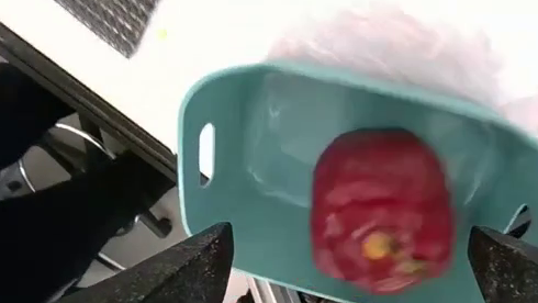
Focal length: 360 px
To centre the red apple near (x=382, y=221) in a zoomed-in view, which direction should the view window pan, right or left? right
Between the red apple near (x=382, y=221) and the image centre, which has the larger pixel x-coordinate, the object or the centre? the object
